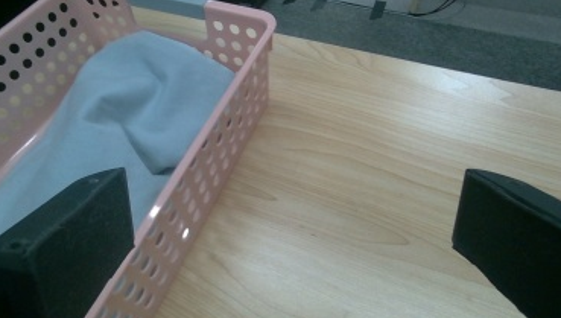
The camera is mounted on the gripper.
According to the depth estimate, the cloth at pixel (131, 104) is 26 centimeters from the camera.
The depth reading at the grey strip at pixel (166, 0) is 27 centimeters.
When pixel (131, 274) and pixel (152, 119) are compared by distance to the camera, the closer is pixel (131, 274).
